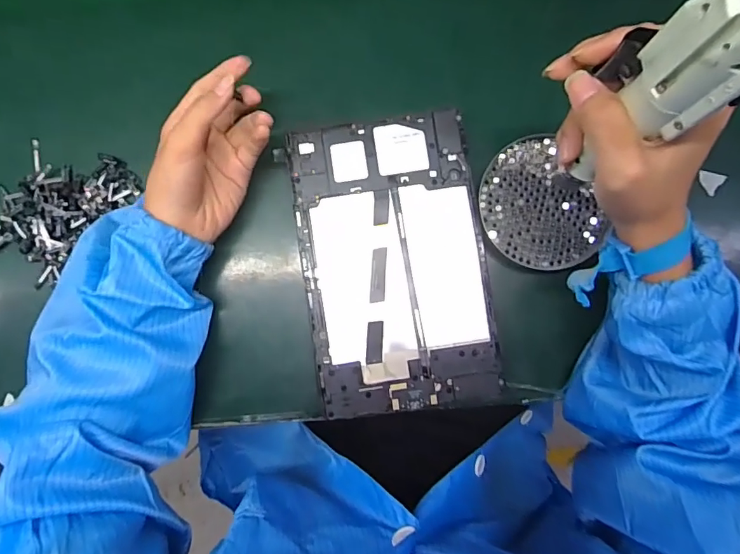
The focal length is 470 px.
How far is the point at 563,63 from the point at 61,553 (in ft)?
1.401

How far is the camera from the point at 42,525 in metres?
0.314

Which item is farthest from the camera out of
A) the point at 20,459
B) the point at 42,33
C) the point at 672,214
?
the point at 42,33

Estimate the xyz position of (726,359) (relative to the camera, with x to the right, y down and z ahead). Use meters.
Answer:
(0.241, 0.056, 0.315)

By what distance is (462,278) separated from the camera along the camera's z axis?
15.44 inches

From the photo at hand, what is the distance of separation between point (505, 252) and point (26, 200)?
0.425m

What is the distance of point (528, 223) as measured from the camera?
1.320 feet

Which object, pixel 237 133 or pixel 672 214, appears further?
pixel 237 133

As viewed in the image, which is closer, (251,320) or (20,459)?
(20,459)

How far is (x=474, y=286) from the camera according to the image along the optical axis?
39.0cm

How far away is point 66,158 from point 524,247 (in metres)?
0.413

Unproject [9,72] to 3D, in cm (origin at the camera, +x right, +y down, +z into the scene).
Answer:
(-32.6, -18.6, 42.2)

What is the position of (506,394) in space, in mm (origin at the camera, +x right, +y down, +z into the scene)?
(118, 102, 402)

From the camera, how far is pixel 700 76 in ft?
0.639

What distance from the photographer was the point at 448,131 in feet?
1.286

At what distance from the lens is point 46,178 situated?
1.359ft

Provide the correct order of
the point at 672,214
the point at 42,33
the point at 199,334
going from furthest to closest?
the point at 42,33 > the point at 199,334 > the point at 672,214

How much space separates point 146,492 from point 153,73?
37.5 cm

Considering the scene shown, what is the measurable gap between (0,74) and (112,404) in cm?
31.7

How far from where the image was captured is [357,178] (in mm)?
392

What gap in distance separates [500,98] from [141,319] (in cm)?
36.5

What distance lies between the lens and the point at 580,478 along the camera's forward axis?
1.443 ft

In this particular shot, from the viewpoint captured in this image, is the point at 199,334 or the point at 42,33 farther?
the point at 42,33
